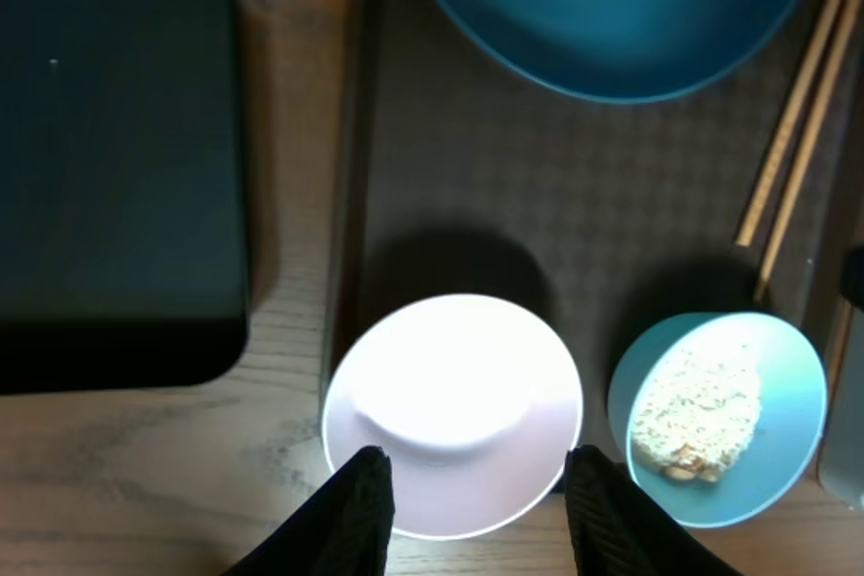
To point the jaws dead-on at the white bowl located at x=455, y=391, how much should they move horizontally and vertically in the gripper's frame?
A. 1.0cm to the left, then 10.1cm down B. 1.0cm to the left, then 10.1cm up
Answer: A
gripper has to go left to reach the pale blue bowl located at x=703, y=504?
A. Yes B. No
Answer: B
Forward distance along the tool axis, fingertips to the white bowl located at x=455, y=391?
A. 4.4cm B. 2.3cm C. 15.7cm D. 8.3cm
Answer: C
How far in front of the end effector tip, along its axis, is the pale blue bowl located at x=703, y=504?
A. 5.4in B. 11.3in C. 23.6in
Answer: A
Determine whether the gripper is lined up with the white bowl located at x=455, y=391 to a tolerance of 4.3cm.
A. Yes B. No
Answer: B
